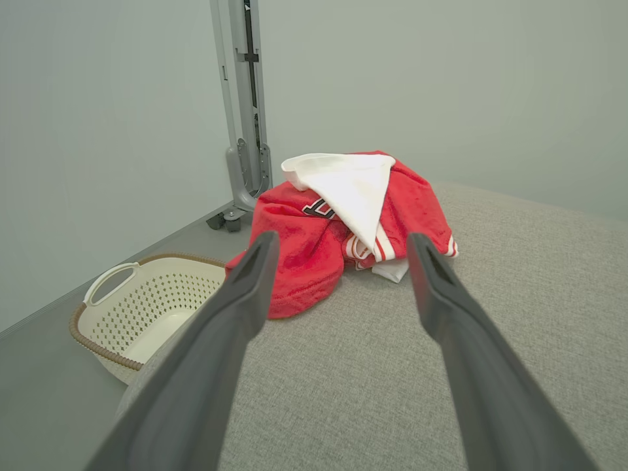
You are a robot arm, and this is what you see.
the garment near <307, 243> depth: 29 cm
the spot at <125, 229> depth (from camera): 75 cm
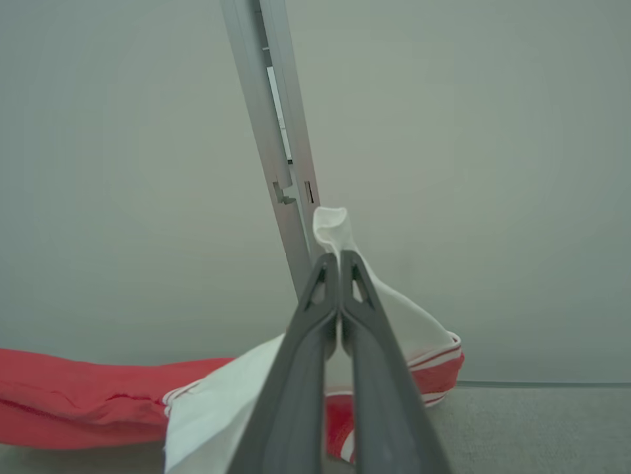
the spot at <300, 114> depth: 44 cm
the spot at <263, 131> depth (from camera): 47 cm
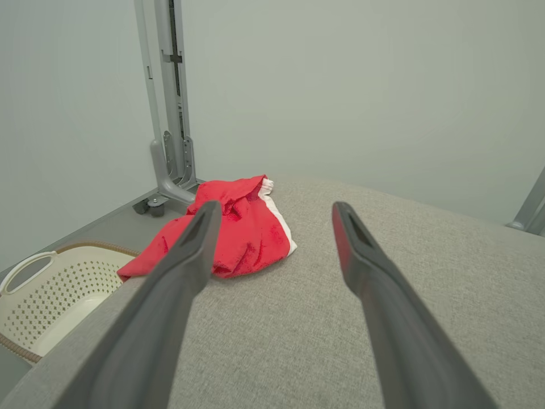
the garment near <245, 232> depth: 29 cm
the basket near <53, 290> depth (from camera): 60 cm
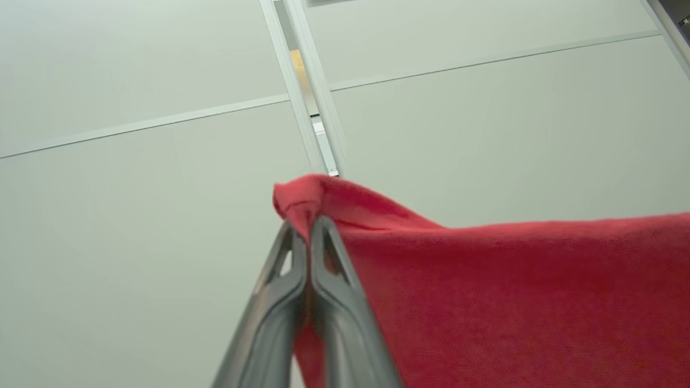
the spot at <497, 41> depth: 102 cm
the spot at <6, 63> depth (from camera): 73 cm
